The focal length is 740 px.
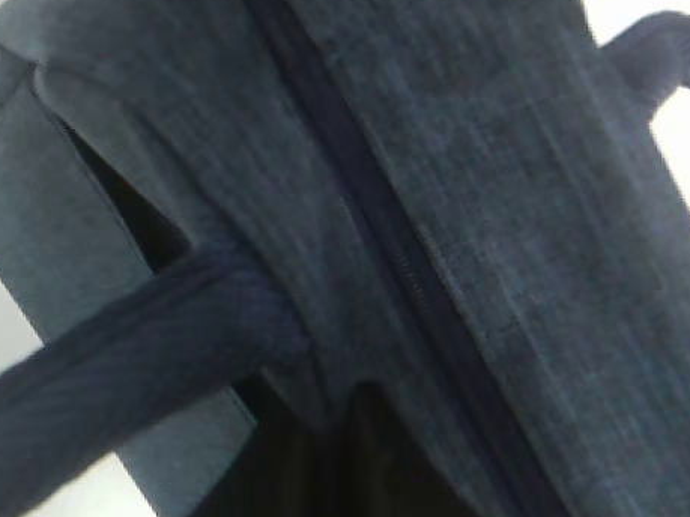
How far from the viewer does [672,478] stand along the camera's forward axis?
0.434ft

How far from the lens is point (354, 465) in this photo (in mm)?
93

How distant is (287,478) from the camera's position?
8.7cm

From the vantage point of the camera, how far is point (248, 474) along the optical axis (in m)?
0.09

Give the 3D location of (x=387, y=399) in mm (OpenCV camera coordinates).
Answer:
(6, 21, 113)

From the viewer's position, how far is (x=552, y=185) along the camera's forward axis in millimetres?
124

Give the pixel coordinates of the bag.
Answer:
(466, 131)

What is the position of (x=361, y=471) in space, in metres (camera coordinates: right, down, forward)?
(0.002, 0.026, 0.090)

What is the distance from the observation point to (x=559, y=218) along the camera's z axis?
0.410 ft

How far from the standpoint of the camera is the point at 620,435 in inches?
5.10

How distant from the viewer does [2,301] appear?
262 millimetres
